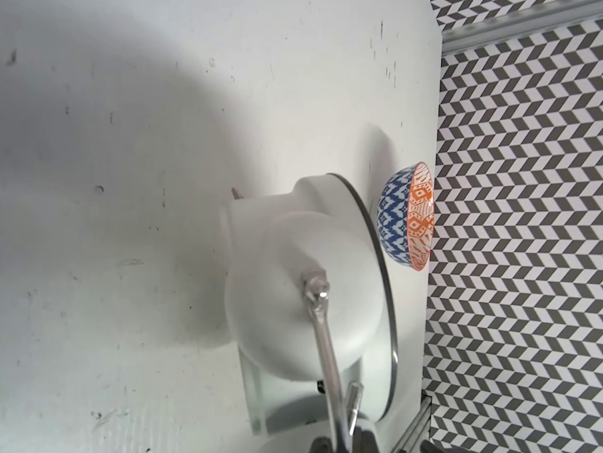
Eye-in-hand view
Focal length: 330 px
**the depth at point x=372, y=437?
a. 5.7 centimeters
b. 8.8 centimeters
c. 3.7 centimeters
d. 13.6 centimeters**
b

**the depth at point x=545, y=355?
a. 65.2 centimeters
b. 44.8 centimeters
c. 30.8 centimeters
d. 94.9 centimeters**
a

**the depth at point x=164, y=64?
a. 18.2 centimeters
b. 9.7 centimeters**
a

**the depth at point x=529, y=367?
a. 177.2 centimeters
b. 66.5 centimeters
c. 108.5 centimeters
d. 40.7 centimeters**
b

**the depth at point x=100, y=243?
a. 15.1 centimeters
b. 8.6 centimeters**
a

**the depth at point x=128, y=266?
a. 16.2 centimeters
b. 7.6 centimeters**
a

